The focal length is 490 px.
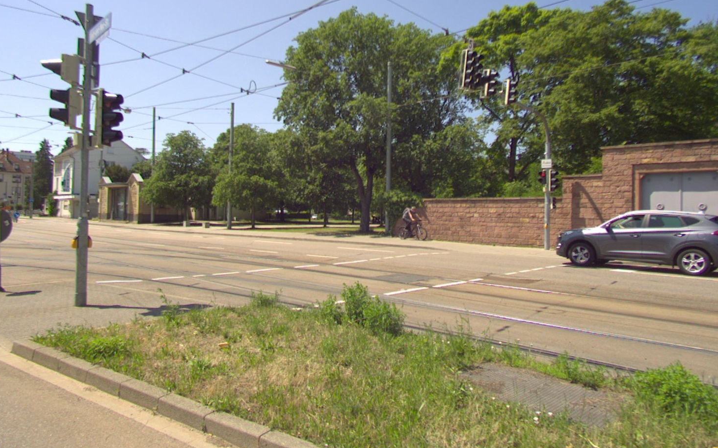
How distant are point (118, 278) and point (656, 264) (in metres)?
13.7

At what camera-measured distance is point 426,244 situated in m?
24.2

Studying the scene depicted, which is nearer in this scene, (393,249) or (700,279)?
(700,279)

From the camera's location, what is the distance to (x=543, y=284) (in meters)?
11.5

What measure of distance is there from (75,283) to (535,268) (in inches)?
470

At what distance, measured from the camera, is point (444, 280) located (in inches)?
472

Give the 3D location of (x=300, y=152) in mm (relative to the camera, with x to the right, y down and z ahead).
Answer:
(-3391, -4004, 27600)

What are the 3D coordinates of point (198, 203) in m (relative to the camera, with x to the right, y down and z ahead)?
(-15.56, -1.91, 46.56)

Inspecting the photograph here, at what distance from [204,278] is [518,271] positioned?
840 centimetres

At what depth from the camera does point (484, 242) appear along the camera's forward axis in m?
22.7

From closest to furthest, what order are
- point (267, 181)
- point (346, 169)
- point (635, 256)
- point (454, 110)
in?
1. point (635, 256)
2. point (346, 169)
3. point (454, 110)
4. point (267, 181)

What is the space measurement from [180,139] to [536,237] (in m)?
37.8

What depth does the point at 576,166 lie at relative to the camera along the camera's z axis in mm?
22746

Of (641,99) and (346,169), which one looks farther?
(346,169)

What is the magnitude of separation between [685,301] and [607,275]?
13.4 feet

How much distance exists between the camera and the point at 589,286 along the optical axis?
35.2 feet

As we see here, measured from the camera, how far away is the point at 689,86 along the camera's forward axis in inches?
827

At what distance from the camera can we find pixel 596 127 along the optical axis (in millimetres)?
22353

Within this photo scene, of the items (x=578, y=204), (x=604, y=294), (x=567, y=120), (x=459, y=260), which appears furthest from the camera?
(x=567, y=120)

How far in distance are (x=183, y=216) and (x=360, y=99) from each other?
26.2m

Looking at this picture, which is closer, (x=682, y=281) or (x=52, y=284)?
(x=52, y=284)

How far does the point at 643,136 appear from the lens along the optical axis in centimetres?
2280

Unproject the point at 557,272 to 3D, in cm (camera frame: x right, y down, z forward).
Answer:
(535, 127, 1364)
